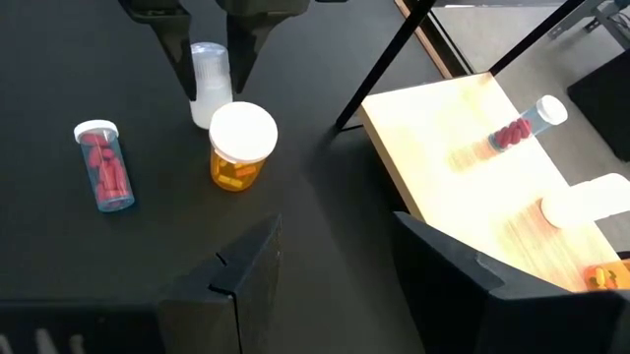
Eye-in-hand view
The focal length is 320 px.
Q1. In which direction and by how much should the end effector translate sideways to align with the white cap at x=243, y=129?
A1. Around 5.7cm left.

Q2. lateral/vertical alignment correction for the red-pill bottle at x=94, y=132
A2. You'd go 16.4cm left and 0.6cm up.

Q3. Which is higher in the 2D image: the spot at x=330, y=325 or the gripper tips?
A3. In the 2D image, the gripper tips appear higher than the spot at x=330, y=325.

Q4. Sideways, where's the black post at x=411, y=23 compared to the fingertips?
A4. Just about 5.5cm right.

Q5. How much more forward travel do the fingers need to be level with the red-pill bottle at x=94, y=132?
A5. Approximately 12.3cm.

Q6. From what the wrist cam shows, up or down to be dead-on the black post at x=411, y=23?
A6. In the picture, up.

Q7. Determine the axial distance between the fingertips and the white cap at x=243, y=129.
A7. About 11.4cm along the axis.

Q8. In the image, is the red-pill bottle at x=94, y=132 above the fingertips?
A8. Yes.

